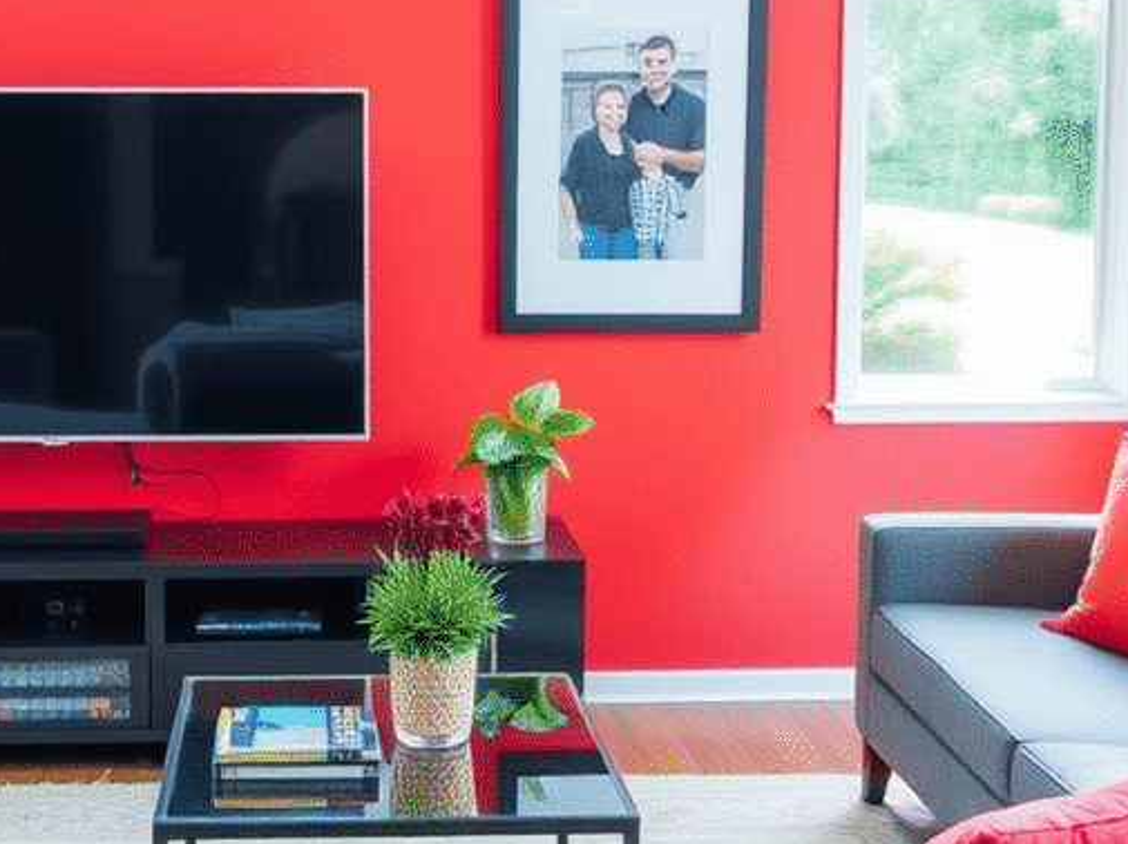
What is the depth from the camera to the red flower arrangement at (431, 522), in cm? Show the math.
Edges: (380, 527), (485, 526)
Real span across the line of sight ≈ 18.0 cm
Span in the image = √((485 - 380)² + (527 - 526)²) = 105 px
Focal length ≈ 2000 px
Depth = focal length · real span / span in the image = 2000 · 18.0 / 105 = 342.9 cm
